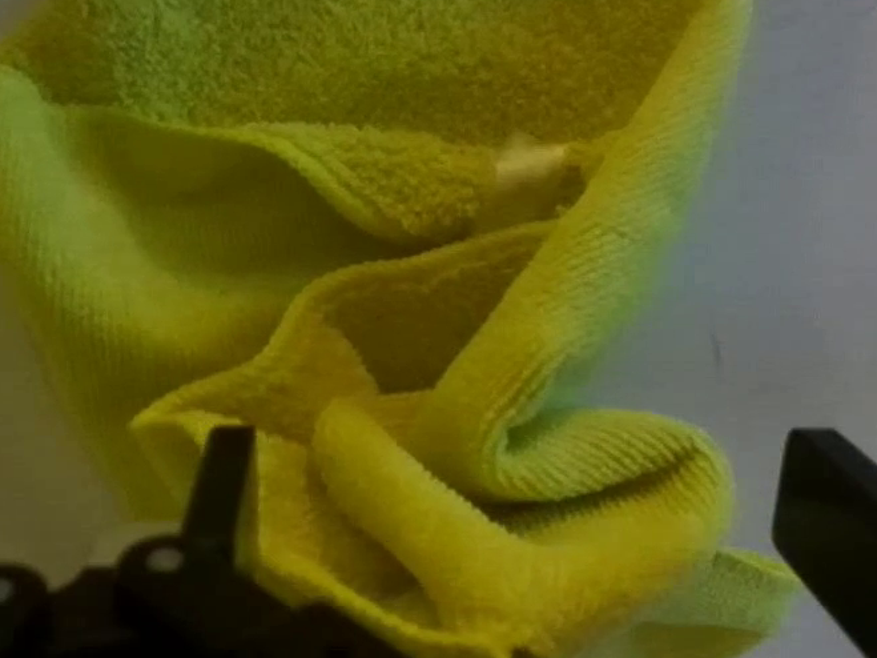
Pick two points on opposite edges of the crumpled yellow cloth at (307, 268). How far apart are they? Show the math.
Actual size ≈ 13.7 cm
Endpoints: (10, 291), (667, 242)
Apparent size = √((667 − 10)² + (291 − 242)²) = 659 px
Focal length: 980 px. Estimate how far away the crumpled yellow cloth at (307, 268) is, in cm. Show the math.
Distance = focal length × actual size / apparent size = 980 × 13.7 / 659 = 20.4 cm
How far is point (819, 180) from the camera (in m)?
0.249
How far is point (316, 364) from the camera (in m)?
0.207
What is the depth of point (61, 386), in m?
0.212
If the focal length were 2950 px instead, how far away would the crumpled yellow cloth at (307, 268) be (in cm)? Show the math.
Distance = focal length × actual size / apparent size = 2950 × 13.7 / 659 = 61.3 cm
